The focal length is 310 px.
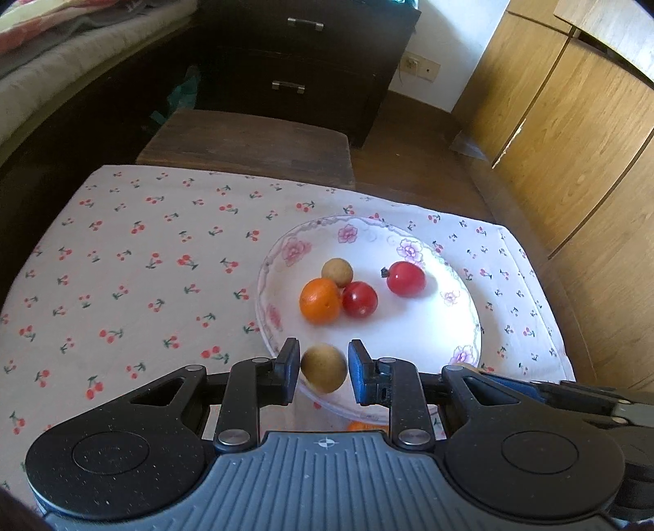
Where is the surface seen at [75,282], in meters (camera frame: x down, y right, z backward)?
(0.005, -0.210, -0.192)

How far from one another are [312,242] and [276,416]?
14.7 cm

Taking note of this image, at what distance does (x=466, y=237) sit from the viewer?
1.208 feet

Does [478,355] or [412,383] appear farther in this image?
[478,355]

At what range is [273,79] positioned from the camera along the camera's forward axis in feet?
2.365

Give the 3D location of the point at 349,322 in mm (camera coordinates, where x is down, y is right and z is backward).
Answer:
(36, 19, -244)

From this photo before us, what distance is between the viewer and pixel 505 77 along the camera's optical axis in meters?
0.812

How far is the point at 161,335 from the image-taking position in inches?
7.76

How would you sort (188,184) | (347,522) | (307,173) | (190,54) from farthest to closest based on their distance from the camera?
(190,54), (307,173), (188,184), (347,522)

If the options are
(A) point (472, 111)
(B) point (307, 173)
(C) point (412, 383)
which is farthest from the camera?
(A) point (472, 111)

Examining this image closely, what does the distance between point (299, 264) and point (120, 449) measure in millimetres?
213

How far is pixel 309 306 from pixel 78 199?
279 millimetres

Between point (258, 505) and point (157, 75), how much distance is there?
69.6 centimetres

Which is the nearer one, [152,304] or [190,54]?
[152,304]

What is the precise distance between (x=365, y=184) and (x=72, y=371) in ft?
2.641

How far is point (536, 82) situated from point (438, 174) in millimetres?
518

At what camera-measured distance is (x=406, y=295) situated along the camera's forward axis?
26.5 centimetres

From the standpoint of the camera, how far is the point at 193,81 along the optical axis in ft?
2.086

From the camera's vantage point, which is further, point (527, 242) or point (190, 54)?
point (527, 242)

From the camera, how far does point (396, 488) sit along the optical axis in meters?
0.045

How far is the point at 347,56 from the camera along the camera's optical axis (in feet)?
2.216

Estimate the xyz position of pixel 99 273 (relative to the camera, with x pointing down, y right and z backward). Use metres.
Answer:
(-0.003, -0.190, -0.206)

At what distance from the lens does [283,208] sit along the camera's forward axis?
31.5 centimetres
